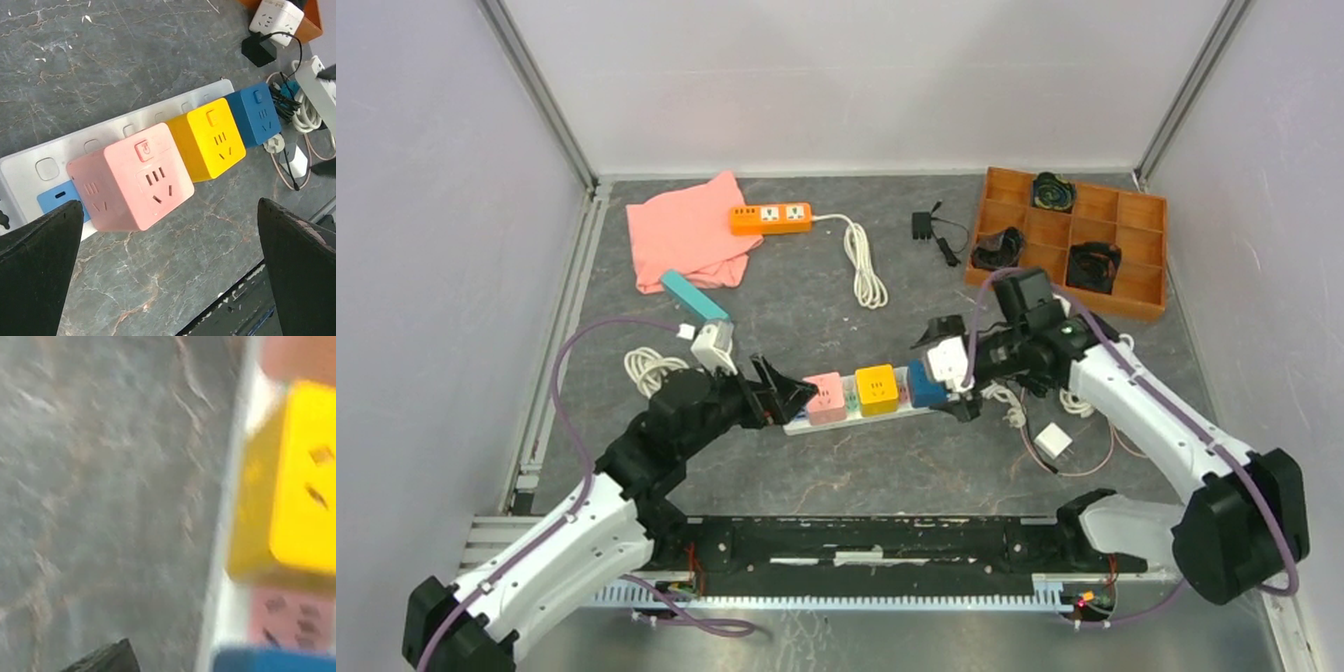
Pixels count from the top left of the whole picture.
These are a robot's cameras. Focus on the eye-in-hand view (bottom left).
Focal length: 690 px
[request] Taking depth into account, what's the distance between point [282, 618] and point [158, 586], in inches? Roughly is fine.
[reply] 2 in.
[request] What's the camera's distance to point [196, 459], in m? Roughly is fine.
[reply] 0.30 m.
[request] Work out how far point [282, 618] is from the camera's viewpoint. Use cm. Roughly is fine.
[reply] 26 cm.
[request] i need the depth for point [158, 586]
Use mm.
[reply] 288 mm.
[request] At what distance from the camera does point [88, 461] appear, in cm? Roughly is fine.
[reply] 29 cm.
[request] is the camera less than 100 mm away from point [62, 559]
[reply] No.
